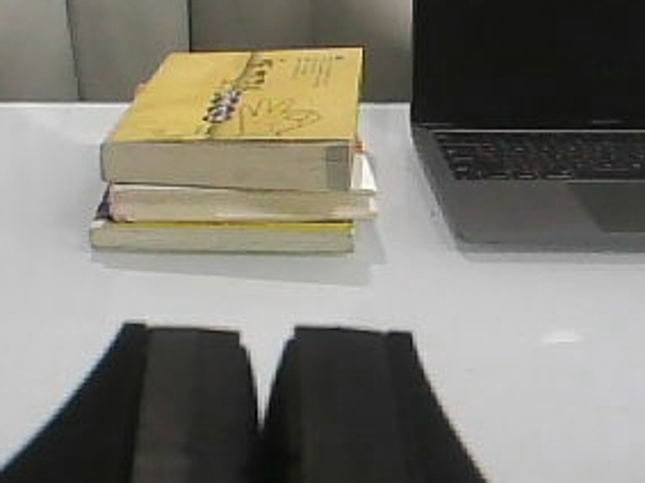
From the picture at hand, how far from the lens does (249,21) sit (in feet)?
3.95

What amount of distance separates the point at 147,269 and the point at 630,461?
282mm

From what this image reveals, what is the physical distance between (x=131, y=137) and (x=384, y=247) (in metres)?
0.16

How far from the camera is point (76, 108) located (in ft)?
2.93

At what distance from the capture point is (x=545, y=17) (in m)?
0.83

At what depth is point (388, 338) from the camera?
0.372 ft

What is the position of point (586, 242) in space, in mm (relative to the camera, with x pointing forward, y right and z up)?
(664, 154, 0)

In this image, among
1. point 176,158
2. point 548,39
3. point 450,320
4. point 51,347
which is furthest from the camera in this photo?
point 548,39

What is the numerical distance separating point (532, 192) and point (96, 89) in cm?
58.3

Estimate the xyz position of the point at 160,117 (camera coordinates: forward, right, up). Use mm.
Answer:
(678, -99, 76)

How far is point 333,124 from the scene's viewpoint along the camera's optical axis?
0.65 meters

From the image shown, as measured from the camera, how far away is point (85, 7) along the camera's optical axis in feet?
3.74

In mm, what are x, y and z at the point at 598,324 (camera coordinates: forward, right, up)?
(582, 140, -42)

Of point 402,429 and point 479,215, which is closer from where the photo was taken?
point 402,429

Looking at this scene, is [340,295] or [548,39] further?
[548,39]

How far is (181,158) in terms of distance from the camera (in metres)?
0.64

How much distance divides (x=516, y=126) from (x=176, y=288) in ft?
1.15

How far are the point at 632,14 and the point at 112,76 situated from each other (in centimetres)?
55.6

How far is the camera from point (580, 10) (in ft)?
2.74

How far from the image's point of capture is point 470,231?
665mm

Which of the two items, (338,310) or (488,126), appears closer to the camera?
(338,310)

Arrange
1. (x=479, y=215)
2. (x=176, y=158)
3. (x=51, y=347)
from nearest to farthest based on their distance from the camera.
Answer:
(x=51, y=347), (x=176, y=158), (x=479, y=215)

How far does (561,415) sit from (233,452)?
1.407ft
